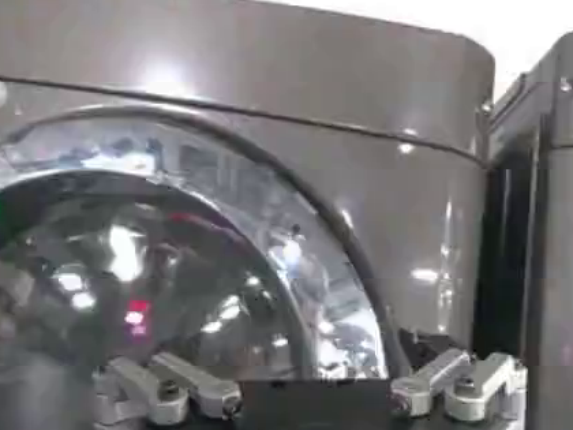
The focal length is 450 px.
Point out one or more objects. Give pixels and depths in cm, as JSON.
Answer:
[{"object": "dryer door", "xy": [115, 301], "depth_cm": 47.7}]

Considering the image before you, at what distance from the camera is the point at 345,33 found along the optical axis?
54.8 centimetres

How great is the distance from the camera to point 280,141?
0.519 m

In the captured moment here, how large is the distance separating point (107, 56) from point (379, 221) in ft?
1.266

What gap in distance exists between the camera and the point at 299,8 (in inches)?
22.18

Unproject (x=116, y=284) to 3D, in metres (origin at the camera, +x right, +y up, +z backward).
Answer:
(-0.183, -0.075, -0.480)

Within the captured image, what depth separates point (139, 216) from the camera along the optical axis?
0.496m

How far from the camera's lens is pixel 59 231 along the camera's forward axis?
496 mm

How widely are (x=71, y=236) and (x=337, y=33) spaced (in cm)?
38.7

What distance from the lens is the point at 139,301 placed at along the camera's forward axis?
0.476 m

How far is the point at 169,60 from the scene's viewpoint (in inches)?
21.66

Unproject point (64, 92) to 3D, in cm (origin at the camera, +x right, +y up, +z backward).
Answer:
(-27.0, 14.9, -55.0)

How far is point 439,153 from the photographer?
1.684 feet

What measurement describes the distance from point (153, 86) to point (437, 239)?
1.219 ft

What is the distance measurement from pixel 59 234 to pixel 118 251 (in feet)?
0.232
